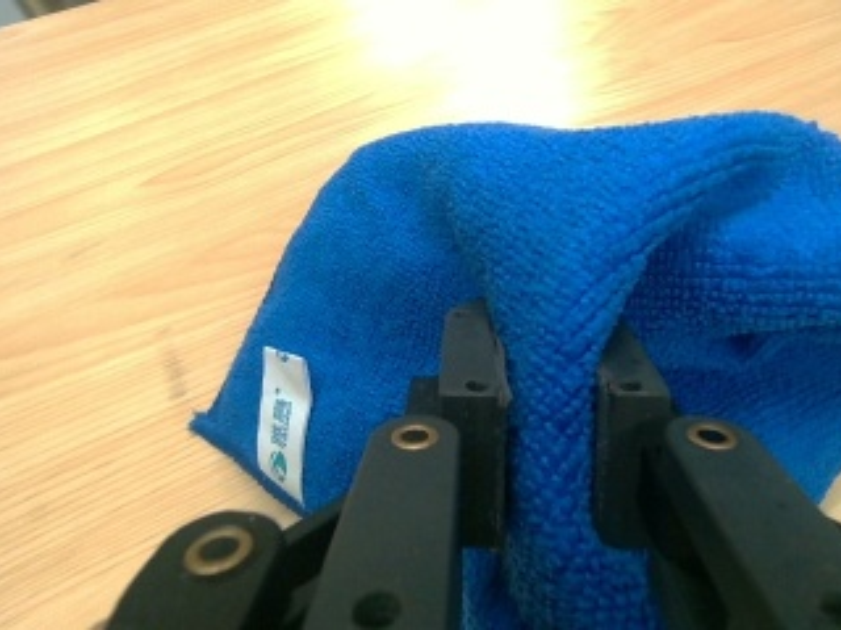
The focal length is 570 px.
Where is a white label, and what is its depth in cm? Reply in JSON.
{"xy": [287, 397], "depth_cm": 13.4}
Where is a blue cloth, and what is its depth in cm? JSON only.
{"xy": [713, 229], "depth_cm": 9.8}
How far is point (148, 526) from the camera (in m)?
0.154
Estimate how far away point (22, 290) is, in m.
0.204
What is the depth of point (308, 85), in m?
0.273
